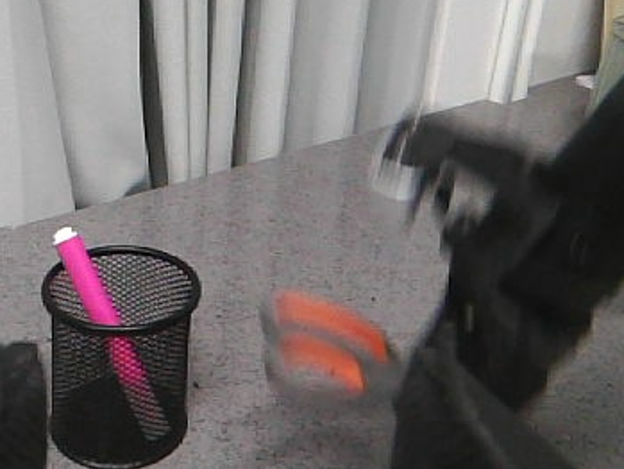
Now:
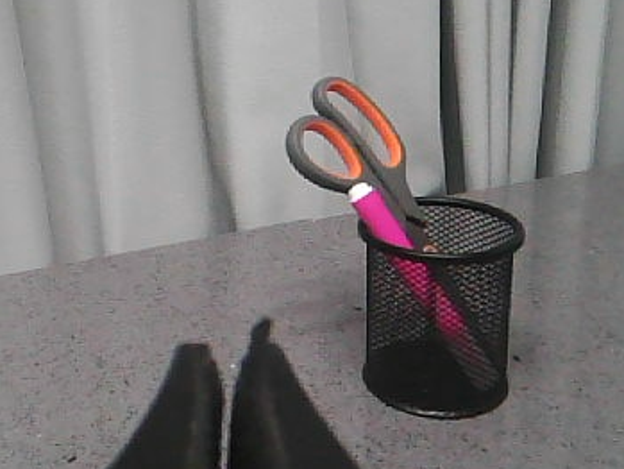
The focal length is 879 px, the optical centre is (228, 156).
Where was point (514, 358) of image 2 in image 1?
[193, 386]
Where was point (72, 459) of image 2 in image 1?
out of view
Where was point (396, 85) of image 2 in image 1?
[97, 83]
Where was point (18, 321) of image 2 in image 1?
out of view
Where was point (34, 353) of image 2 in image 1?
out of view
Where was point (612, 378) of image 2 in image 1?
[277, 400]
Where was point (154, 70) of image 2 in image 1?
out of view
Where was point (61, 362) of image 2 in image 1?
out of view
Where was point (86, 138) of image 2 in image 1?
out of view
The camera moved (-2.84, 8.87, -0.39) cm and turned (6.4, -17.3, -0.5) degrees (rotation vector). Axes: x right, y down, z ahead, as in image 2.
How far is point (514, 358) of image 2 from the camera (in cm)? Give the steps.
In image 1: (193, 386)
Lens distortion: small
With the camera's turn undone = (193, 386) rotated by (-6.4, 17.3, 0.5) degrees = (465, 506)
Parallax in y = 506 − 358 = 148 px
Pixels from centre = 506 − 156 = 350 px
Depth = (focal length × move down − pixels from centre × move ahead) ÷ parallax = (879 × 8.87 − 350 × (-0.39)) ÷ 148 = (7796.73 − (-136.5)) ÷ 148 = 7933.23 ÷ 148 = 53.6 cm
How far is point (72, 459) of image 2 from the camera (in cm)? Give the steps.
In image 1: out of view, so can't triangulate
Estimated depth ≈ 45.5 cm
